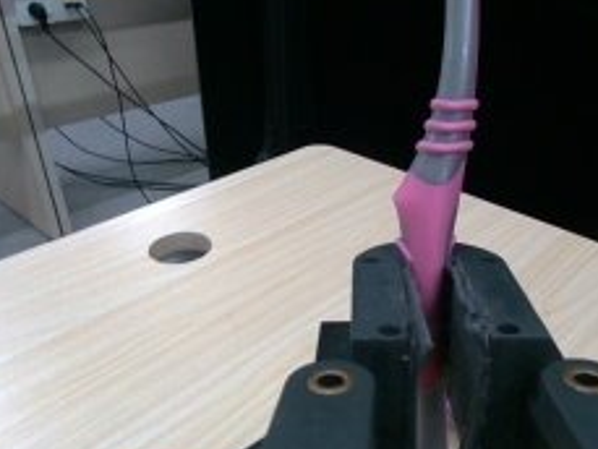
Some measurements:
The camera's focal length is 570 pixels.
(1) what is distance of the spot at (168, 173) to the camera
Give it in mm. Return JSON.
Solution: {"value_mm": 2027}
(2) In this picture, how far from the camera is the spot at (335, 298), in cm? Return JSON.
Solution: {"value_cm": 41.5}
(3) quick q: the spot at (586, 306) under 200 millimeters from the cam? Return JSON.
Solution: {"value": false}
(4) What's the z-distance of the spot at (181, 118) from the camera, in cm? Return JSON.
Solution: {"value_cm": 212.5}
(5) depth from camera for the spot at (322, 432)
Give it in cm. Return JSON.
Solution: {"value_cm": 6.0}
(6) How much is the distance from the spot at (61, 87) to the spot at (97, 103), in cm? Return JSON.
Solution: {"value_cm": 10.5}
